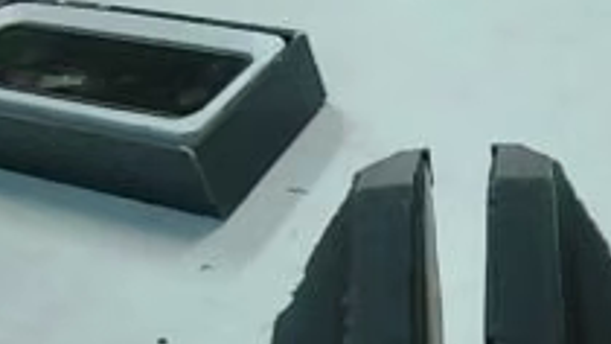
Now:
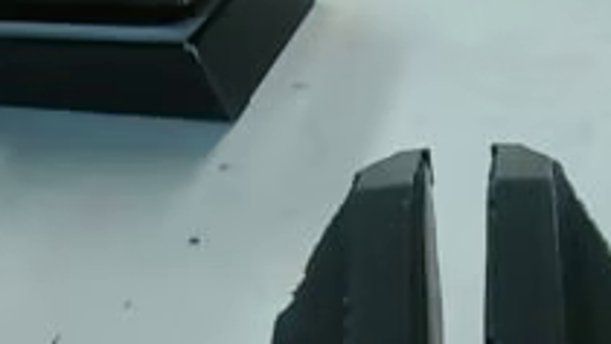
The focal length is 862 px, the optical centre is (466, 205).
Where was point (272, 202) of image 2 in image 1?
[246, 312]
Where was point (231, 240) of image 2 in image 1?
out of view
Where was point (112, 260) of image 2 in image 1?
out of view
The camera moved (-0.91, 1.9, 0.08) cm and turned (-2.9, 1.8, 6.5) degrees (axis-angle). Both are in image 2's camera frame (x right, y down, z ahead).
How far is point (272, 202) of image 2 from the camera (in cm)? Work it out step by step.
Match in image 1: (246, 312)
Lens distortion: small
With the camera's turn undone = (246, 312) rotated by (2.9, -1.8, -6.5) degrees = (229, 294)
Shift in y = 294 - 202 = 92 px
Pixels from centre = 294 - 205 = 89 px
Depth = (focal length * move down - pixels from centre * move ahead) / shift = (862 * 1.9 - 89 * 0.08) / 92 = (1637.8 - 7.12) / 92 = 1630.68 / 92 = 17.7 cm
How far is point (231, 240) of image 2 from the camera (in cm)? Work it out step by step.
Match in image 1: out of view, so can't triangulate
Estimated depth ~ 17.4 cm
